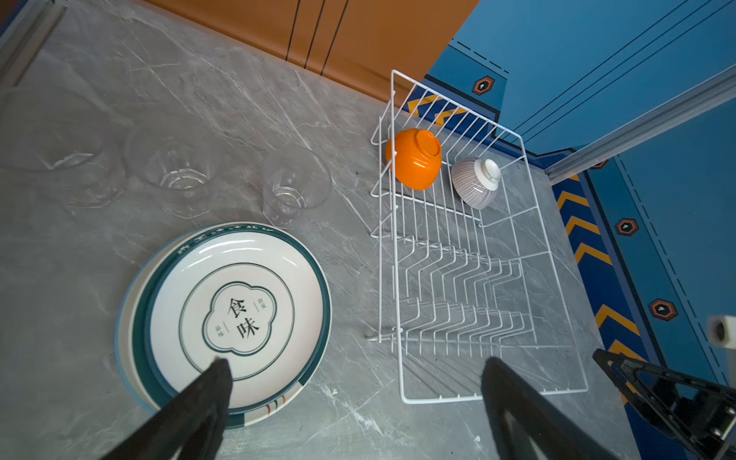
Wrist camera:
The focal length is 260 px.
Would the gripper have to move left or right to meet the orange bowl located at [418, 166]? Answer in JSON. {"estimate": "right"}
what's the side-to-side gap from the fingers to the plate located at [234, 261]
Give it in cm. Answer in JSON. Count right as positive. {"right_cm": -14.5}
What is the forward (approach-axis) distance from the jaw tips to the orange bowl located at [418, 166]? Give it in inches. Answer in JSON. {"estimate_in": 15.3}
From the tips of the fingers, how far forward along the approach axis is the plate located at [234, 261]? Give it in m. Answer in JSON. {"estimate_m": 0.197}
